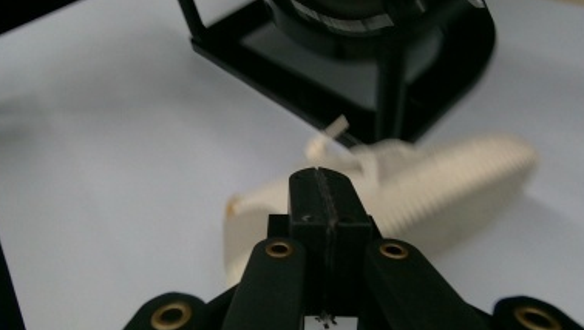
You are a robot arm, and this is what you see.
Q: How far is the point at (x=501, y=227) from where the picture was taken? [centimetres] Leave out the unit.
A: 19.1
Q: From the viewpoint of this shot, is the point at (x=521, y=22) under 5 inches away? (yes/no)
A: No.
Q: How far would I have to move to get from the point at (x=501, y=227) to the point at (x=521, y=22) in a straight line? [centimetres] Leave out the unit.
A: 20.9
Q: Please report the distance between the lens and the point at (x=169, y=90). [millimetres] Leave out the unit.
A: 320
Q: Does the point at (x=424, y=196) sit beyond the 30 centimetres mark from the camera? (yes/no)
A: No.
